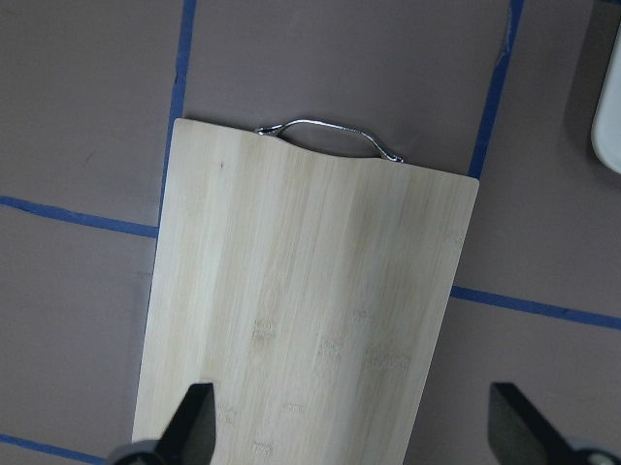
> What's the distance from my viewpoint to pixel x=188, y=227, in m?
0.37
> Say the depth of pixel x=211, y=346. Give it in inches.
15
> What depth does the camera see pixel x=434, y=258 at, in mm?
356
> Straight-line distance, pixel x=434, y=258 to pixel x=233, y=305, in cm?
17
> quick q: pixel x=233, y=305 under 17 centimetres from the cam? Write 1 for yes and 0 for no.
0
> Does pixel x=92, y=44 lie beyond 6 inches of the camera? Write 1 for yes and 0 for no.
1
